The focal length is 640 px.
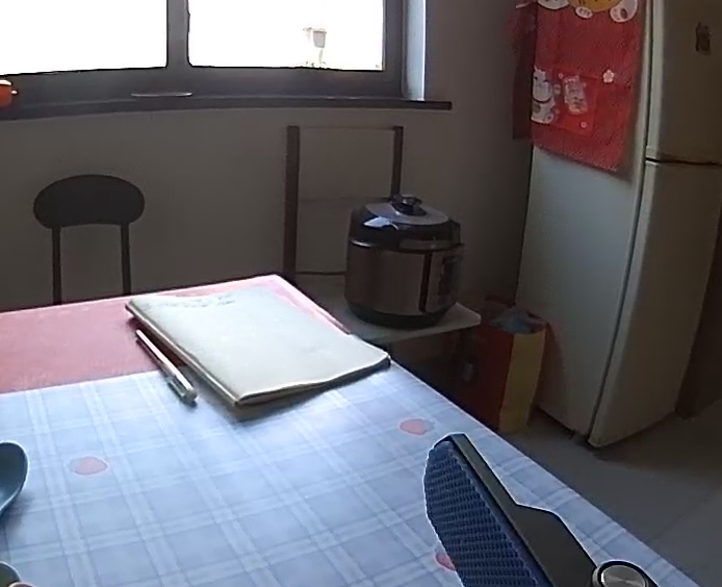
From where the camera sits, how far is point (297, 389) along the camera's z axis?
1.873ft

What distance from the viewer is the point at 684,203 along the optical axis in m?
1.659

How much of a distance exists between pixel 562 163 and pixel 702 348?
2.683 ft

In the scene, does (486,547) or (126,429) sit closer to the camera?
(486,547)

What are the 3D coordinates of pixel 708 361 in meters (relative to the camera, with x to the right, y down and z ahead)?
(1.236, 0.229, 2.001)

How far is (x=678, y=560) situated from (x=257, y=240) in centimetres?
140.2

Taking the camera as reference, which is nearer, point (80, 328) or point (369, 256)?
point (80, 328)

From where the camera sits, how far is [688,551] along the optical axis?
1449 mm

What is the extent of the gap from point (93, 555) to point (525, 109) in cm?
186.1

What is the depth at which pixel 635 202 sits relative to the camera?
161.1 centimetres

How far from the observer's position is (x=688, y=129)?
1.585 m

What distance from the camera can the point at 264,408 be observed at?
54.7 cm

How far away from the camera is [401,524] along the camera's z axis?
1.380 feet

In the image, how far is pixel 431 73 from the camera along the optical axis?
71.35 inches

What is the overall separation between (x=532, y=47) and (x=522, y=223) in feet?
1.964

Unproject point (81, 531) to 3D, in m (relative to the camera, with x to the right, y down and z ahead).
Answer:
(-0.173, 0.157, 0.368)

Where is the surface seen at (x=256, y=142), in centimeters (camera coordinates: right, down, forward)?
(-25.3, -37.8, 156.7)

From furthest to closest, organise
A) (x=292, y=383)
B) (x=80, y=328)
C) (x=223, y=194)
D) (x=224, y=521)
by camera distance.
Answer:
1. (x=223, y=194)
2. (x=80, y=328)
3. (x=292, y=383)
4. (x=224, y=521)

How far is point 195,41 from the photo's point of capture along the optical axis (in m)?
1.546

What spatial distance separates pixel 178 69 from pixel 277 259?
562 mm

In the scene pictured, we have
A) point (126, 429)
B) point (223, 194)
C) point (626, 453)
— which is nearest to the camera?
point (126, 429)

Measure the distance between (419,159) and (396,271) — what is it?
1.807 feet

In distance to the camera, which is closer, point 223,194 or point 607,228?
point 223,194
